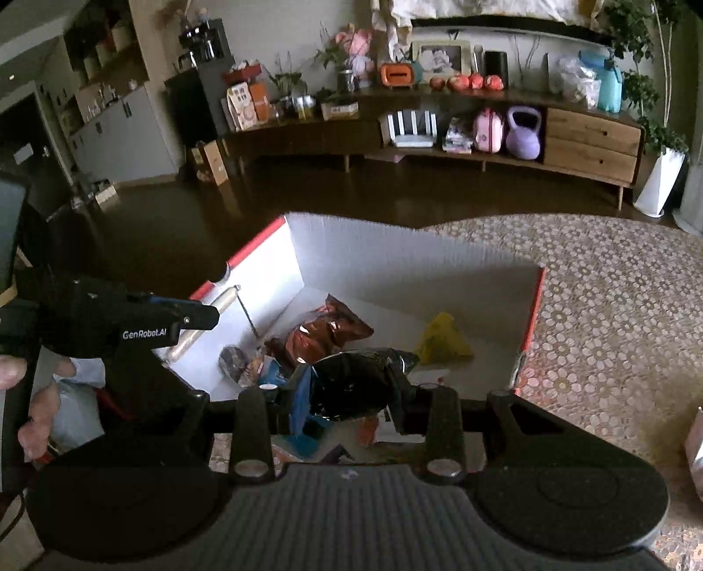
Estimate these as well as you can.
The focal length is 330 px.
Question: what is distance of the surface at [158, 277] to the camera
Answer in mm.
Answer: Approx. 1447 mm.

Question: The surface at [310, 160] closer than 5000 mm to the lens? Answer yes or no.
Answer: Yes.

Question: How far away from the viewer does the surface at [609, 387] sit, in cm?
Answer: Approx. 23.9 cm.

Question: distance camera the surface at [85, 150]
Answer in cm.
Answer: Approx. 287.4 cm.

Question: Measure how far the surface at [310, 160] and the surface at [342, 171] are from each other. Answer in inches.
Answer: Approx. 15.0 in.

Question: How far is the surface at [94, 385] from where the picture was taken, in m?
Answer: Approx. 0.706 m.

